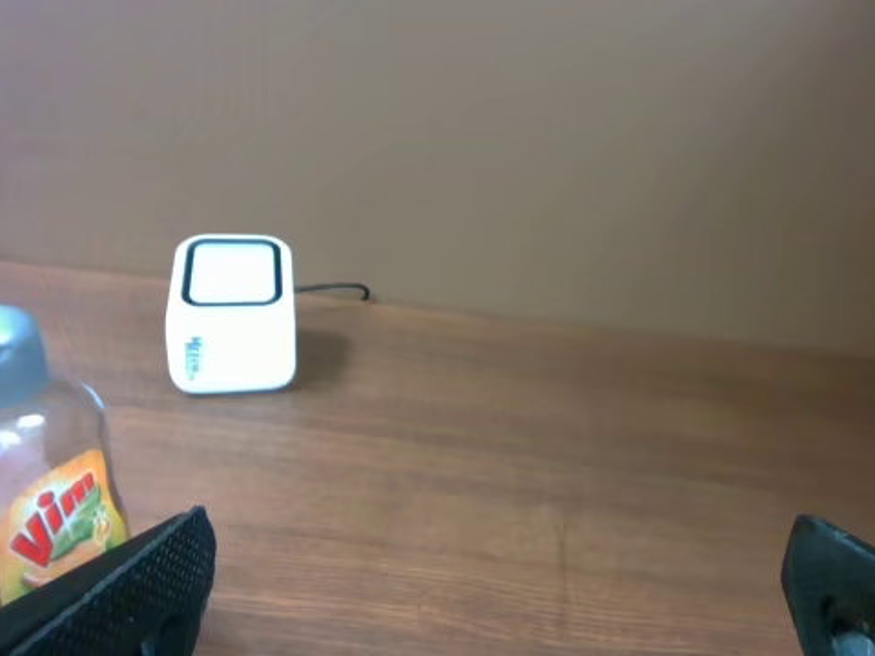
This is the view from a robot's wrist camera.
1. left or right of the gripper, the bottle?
Left.
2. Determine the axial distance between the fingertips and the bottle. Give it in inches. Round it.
Approx. 3 inches.
